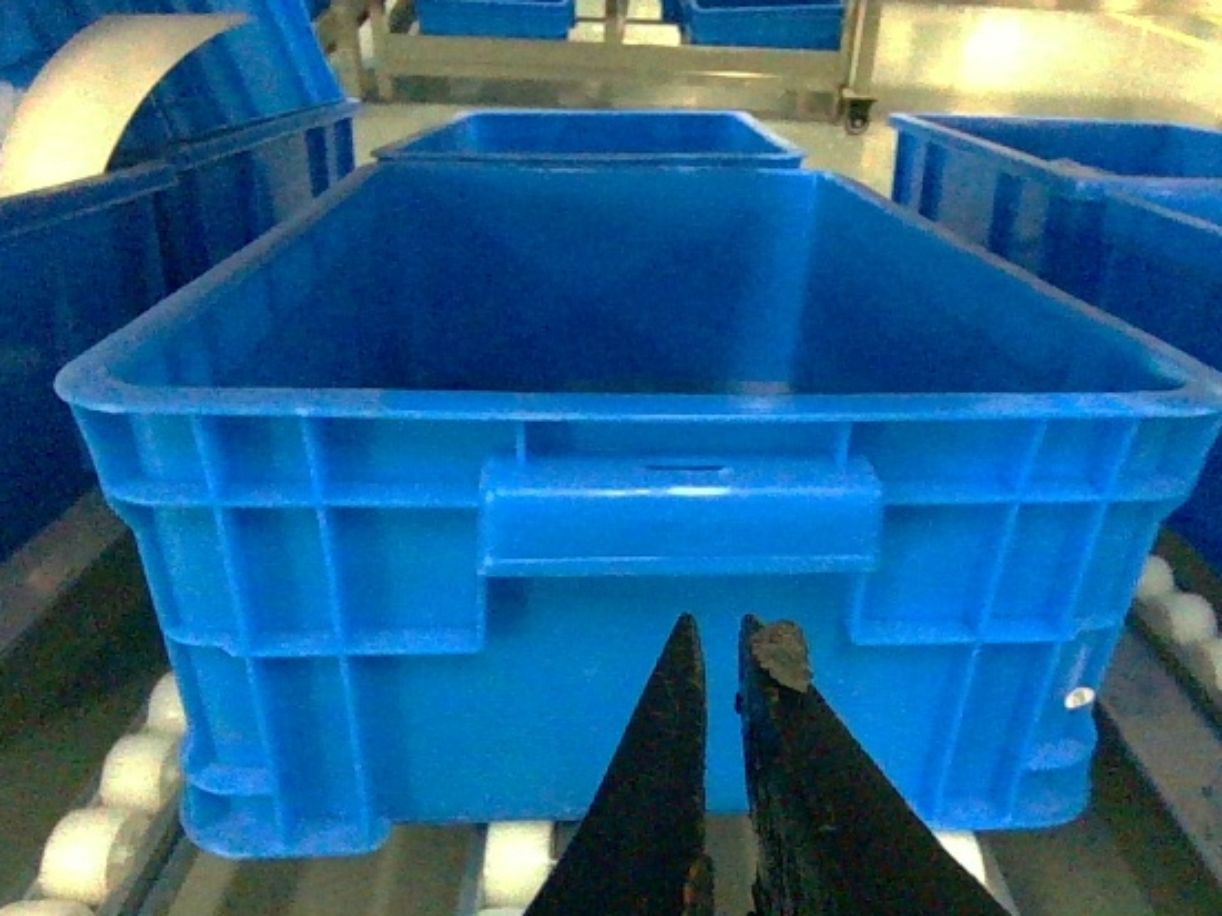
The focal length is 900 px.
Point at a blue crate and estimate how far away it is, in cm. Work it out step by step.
Pixel: (426, 458)
Edge pixels: (126, 516), (1196, 473)
Apparent span = sqrt((1196 - 126)^2 + (516 - 473)^2) = 1071 px
Real span ≈ 29.7 cm
Depth = focal length * real span / apparent span = 900 * 29.7 / 1071 = 25.0 cm
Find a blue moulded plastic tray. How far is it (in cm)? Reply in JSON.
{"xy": [23, 280], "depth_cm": 44.6}
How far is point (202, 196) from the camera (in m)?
0.650
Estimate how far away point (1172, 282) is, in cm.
50.8
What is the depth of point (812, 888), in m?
0.065
